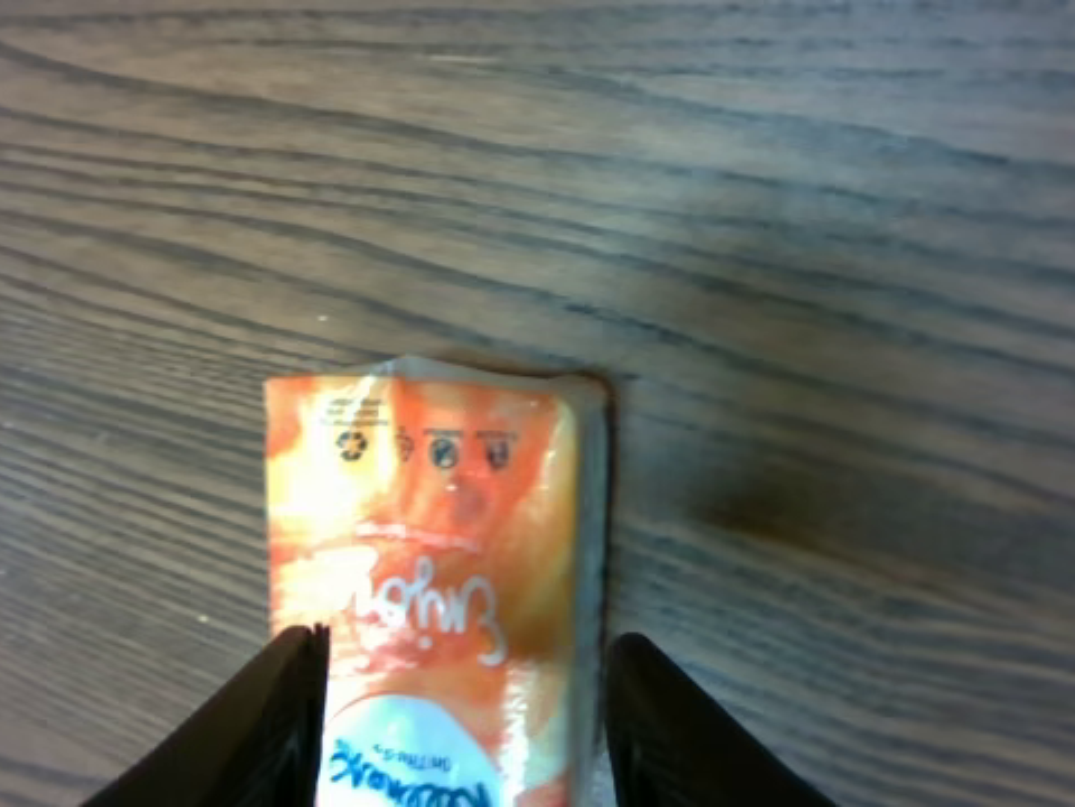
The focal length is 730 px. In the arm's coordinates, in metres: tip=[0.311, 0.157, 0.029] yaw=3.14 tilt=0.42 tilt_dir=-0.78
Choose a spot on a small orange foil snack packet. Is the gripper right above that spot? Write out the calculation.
Small orange foil snack packet: at (435, 458)
Spot straight below the gripper: (494, 629)
Offset right in the image ≈ -0.009 m
Offset up in the image ≈ 0.024 m
Image right, in the arm's axes = (cos(yaw), sin(yaw)) = (cos(3.14), sin(3.14)) = (-1.000, 0.002)
Image up, in the arm's axes = (-sin(yaw), cos(yaw)) = (-0.002, -1.000)
Move = offset right × image right + offset up × image up = -0.009 × (-1.000, 0.002) + 0.024 × (-0.002, -1.000) = (0.009, -0.024) m
New position = tip + move = (0.311, 0.157) + (0.009, -0.024) = (0.320, 0.133) m
Length of the move = √(0.009² + (-0.024)²) = 0.026 m
Lined up (within 0.02 m)? 0.026 ≥ 0.02, so no
